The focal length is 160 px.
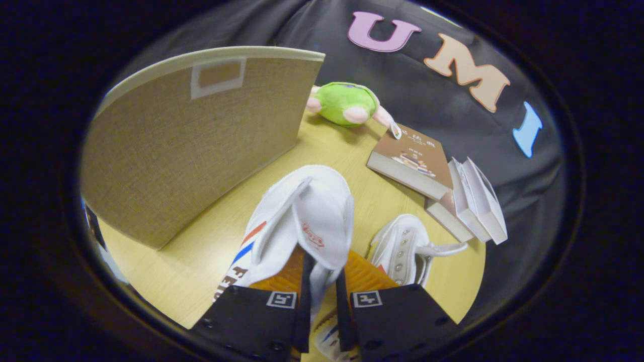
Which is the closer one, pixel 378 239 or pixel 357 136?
pixel 378 239

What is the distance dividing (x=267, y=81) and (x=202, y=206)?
0.161 metres

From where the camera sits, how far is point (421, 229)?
0.598 ft

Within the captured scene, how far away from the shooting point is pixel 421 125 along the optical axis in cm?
60.7

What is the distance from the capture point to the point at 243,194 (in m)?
0.194

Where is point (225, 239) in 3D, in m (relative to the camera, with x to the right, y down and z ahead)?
(-0.114, 0.067, 0.153)

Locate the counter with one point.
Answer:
(166, 266)

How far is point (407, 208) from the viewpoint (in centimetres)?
27.9

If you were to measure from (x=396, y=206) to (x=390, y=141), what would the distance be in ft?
0.571

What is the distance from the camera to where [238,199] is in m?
0.187

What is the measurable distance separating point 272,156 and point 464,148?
79.2 centimetres

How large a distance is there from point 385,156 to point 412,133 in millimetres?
241

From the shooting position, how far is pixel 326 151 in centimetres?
30.2

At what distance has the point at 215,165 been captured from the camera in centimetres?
13.0

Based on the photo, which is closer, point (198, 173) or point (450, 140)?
point (198, 173)

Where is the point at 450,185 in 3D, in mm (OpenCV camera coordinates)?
(236, -3, 249)

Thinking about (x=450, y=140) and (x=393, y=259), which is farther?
(x=450, y=140)

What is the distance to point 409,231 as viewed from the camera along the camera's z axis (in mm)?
163

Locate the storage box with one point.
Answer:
(186,146)
